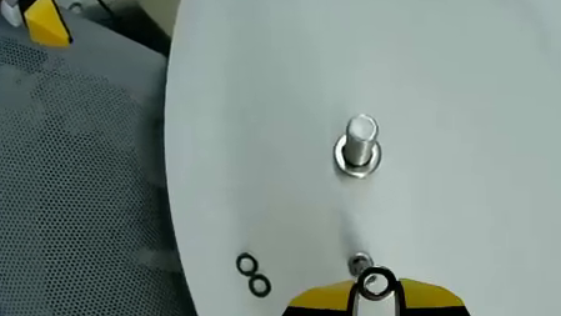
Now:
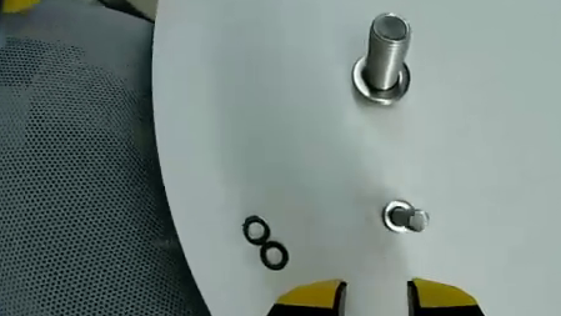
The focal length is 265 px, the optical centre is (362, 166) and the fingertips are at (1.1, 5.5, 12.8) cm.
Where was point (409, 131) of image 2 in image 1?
[378, 200]
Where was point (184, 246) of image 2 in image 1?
[183, 266]
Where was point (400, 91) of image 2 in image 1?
[373, 166]
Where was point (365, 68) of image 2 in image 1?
[344, 146]
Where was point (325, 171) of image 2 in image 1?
[307, 224]
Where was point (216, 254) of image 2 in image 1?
[212, 278]
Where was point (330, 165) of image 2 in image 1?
[311, 220]
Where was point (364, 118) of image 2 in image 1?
[341, 185]
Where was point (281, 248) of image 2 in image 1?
[266, 280]
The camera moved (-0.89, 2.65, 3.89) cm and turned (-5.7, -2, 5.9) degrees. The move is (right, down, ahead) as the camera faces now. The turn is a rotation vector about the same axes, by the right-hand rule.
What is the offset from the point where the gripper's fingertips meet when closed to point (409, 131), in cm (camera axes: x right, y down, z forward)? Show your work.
Match in image 1: (378, 200)
Lens distortion: small
With the camera's turn undone = (378, 200) rotated by (5.7, 2, -5.9) degrees = (389, 171)
Shift in y = 171 - 131 = 40 px
Pixels from centre = 171 - 166 = 5 px
Depth = (focal length · move down - pixels from centre · move ahead) / shift = (265 · 2.65 - 5 · 3.89) / 40 = (702.25 - 19.45) / 40 = 682.8 / 40 = 17.1 cm
Right of the camera = (x - centre x) · depth / focal length = (409 - 362) · 17.1 / 265 = 3.0 cm
Down from the camera = (y - centre y) · depth / focal length = (131 - 166) · 17.1 / 265 = -2.3 cm
From the fingertips = (right, down, depth) - fingertips = (3.0, -2.3, 17.1) - (1.1, 5.5, 12.8) = (1.9, -7.8, 4.3) cm
Between the fingers? no
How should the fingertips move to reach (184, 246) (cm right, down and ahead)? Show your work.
Match in image 1: (183, 266)
Lens distortion: too large to triangulate
Depth by eye ≈ 15.8 cm
Right of the camera ≈ -13.3 cm
Down from the camera ≈ 6.0 cm
From the fingertips = (right, down, depth) - fingertips = (-13.3, 6.0, 15.8) - (1.1, 5.5, 12.8) = (-14.4, 0.5, 3.0) cm
Between the fingers? no
